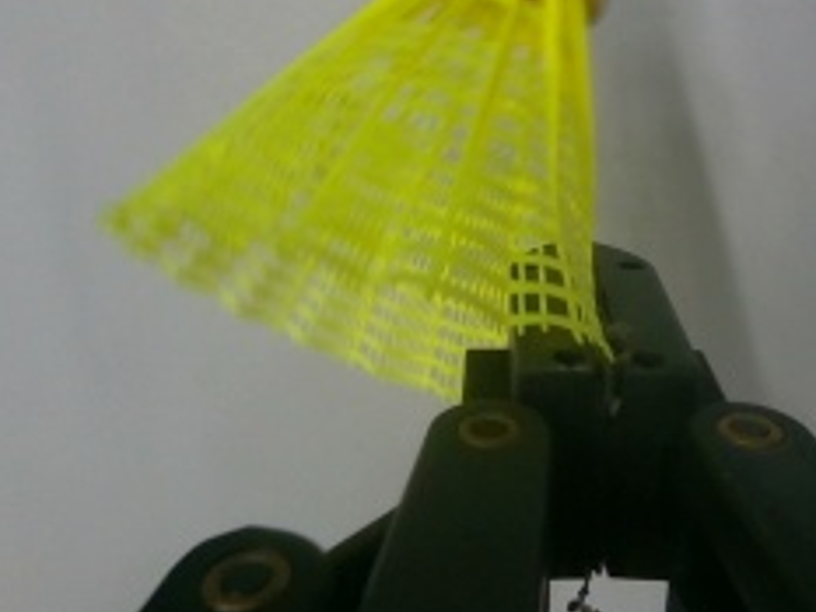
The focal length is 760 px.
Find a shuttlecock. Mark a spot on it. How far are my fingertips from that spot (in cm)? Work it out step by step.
Where the fingertips would meet: pixel (559, 313), depth ≈ 11.2 cm
Shuttlecock: pixel (443, 180), depth ≈ 8.3 cm
Forward = object depth - fingertip depth = 8.3 - 11.2 = -2.9 cm
Right of the fingertips ≈ -1.5 cm
Down from the fingertips ≈ -1.6 cm
Distance = √(forward² + right² + down²) = √((-2.9)² + (-1.5)² + (-1.6)²) = 3.6 cm
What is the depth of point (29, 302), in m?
0.176
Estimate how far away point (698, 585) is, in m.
0.071
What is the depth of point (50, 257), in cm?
17.6
